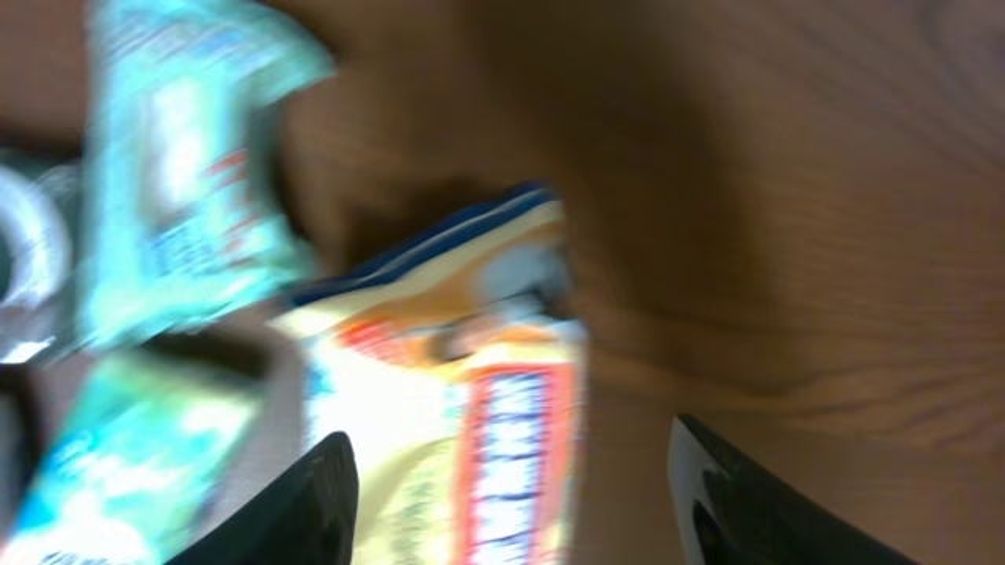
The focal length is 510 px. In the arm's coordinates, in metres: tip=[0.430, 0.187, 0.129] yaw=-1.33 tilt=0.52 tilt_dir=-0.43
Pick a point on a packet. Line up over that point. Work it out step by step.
Packet: pixel (442, 336)
Where the gripper would land: (414, 372)
Offset right in the picture ≈ 0.009 m
Offset up in the picture ≈ 0.012 m
Picture right, in the arm's axes = (cos(yaw), sin(yaw)) = (cos(-1.33), sin(-1.33)) = (0.238, -0.971)
Picture up, in the arm's axes = (-sin(yaw), cos(yaw)) = (0.971, 0.238)
Move = offset right × picture right + offset up × picture up = 0.009 × (0.238, -0.971) + 0.012 × (0.971, 0.238) = (0.014, -0.006) m
New position = tip + move = (0.430, 0.187) + (0.014, -0.006) = (0.444, 0.181) m
Length of the move = √(0.014² + (-0.006)²) = 0.015 m
Lined up before the move (within 0.02 m)? 0.015 < 0.02, so yes
